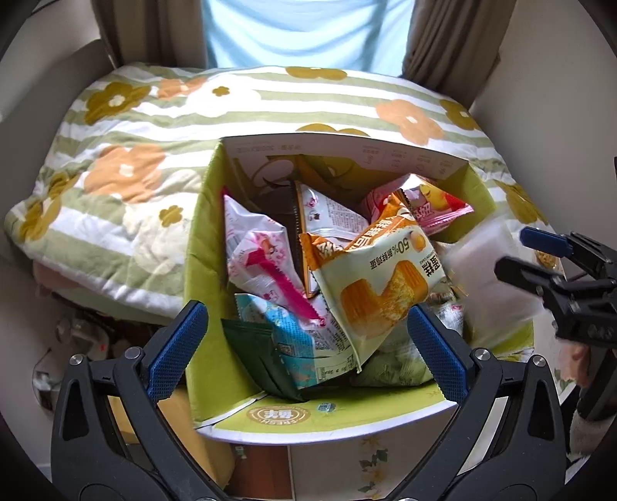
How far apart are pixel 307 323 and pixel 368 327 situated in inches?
1.89

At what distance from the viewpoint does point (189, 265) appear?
148 mm

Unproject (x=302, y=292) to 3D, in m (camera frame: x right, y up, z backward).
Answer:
(-0.005, -0.045, -0.190)

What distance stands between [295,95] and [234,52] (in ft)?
1.787

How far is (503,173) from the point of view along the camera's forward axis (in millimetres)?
729

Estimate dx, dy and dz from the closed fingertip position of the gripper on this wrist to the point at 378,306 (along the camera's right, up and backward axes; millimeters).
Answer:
(48, -13, -23)

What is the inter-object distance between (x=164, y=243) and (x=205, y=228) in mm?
373

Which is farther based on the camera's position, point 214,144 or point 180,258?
point 214,144

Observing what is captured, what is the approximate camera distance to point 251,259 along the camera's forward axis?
17.7 cm

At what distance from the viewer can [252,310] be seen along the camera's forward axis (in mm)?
171

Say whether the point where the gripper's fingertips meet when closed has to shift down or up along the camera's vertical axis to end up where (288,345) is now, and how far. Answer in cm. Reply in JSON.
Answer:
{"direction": "down", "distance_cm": 4.7}

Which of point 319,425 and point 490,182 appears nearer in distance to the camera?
point 319,425

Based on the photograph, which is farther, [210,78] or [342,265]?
[210,78]

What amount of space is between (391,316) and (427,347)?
0.247 feet

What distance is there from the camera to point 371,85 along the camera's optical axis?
0.868m

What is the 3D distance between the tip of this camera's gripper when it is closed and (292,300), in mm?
57

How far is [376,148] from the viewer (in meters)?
0.242

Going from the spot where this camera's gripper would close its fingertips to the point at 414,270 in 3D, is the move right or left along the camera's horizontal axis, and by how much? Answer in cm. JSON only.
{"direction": "right", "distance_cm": 7.7}

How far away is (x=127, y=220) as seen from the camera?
0.456 m

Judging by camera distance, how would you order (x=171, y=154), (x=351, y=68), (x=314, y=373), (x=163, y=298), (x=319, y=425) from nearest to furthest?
(x=319, y=425), (x=314, y=373), (x=163, y=298), (x=171, y=154), (x=351, y=68)

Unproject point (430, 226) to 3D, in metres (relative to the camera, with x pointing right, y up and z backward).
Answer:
(0.118, 0.011, -0.210)

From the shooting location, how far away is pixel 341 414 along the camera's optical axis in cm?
13.7

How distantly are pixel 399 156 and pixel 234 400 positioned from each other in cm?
29.4

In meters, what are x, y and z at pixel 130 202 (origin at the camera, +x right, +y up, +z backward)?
(-0.454, 0.087, -0.477)

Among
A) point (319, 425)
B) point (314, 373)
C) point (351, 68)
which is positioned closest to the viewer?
point (319, 425)

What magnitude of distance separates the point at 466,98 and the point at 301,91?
1.006m

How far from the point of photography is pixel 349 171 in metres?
0.266
